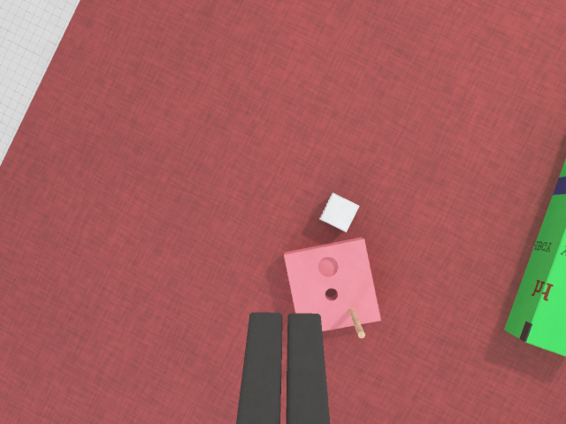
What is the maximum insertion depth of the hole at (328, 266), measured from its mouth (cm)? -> Roughly 0.4 cm
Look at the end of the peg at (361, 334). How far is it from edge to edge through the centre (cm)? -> Roughly 0.4 cm
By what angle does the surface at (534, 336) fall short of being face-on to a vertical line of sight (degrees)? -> Roughly 0 deg
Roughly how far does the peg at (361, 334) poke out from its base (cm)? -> Roughly 6.9 cm
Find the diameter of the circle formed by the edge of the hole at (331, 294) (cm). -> Roughly 1.0 cm
